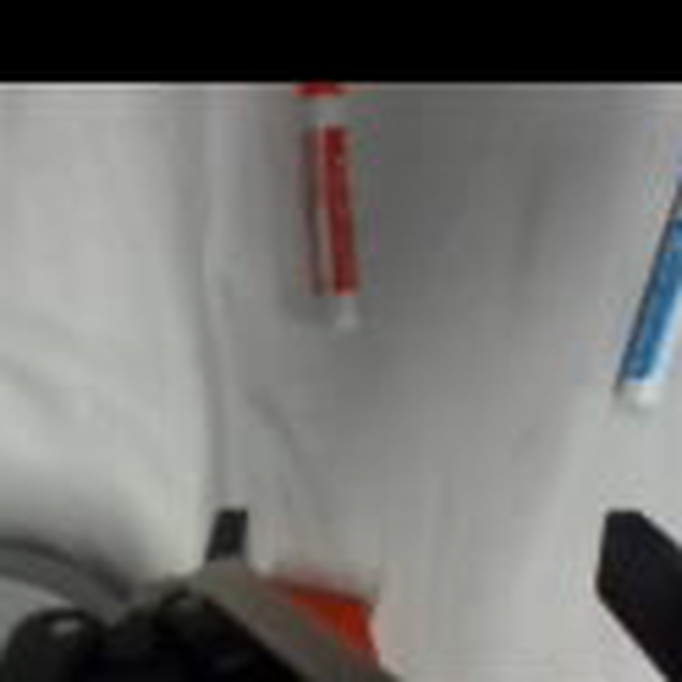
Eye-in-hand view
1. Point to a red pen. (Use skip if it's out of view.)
(327, 200)
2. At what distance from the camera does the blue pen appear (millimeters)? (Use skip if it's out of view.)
306 millimetres
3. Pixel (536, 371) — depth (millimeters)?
318 millimetres
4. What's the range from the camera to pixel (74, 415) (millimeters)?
299 millimetres
